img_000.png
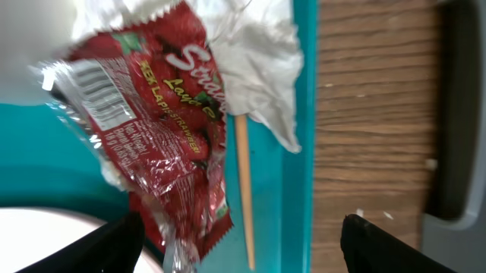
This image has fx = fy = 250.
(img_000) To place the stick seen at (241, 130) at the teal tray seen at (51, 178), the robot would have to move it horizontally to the left in the image.
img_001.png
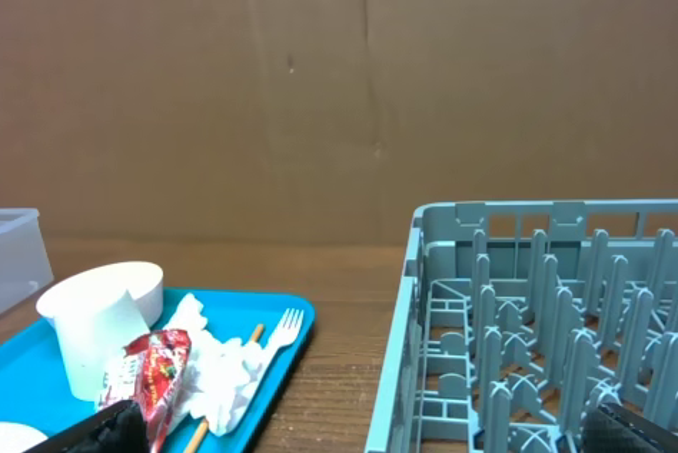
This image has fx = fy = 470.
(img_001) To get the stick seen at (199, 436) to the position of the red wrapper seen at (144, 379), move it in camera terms 46 mm left, 38 mm up and 14 mm forward.
